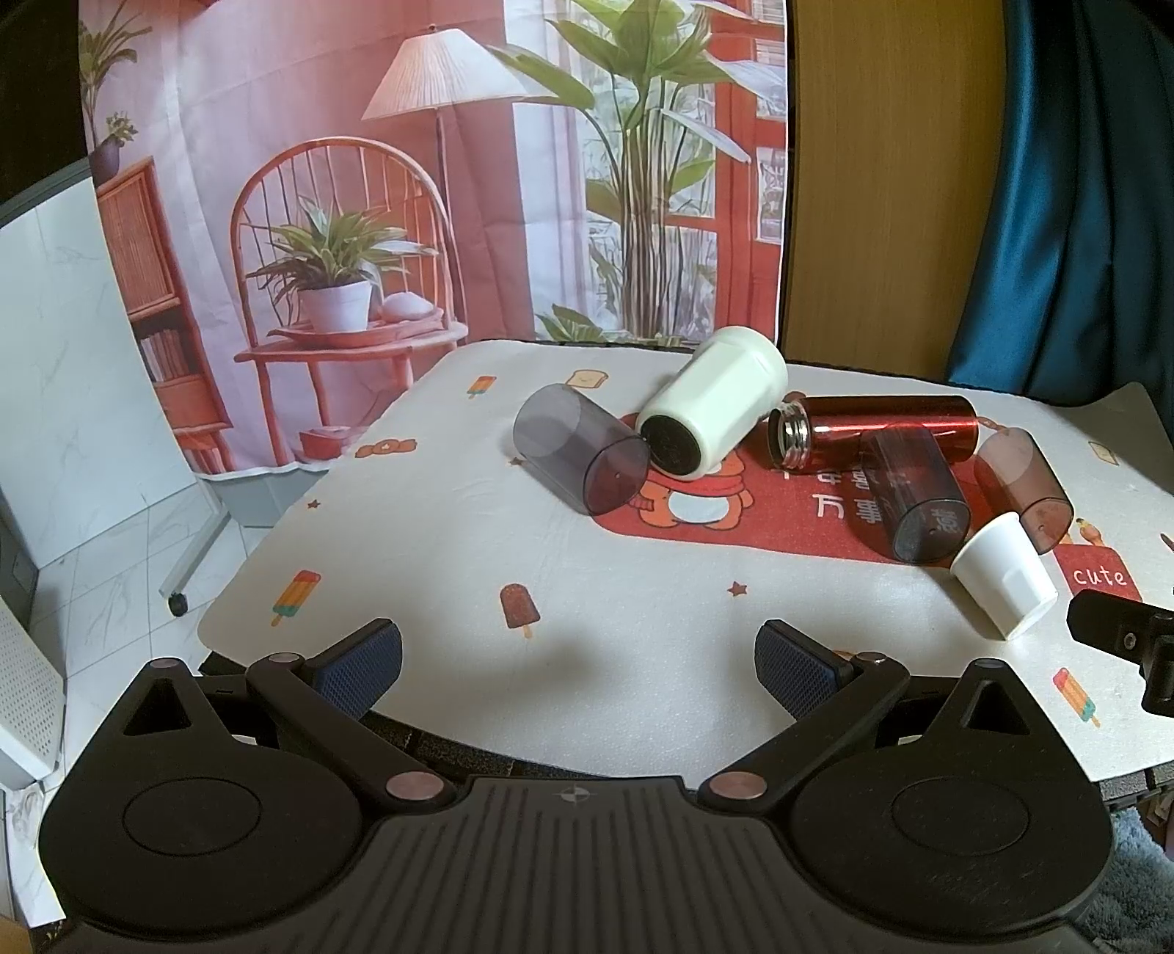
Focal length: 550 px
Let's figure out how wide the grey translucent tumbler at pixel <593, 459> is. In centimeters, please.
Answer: Approximately 6.8 centimeters
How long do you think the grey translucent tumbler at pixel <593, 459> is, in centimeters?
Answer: Approximately 11.1 centimeters
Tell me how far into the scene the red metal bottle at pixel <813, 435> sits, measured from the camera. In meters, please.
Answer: Approximately 0.401 meters
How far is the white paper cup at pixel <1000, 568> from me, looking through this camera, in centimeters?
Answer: Approximately 27.5 centimeters
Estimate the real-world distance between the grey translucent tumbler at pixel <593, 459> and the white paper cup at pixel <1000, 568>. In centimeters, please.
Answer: Approximately 29.1 centimeters
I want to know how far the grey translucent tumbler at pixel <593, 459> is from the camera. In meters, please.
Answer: Approximately 0.377 meters
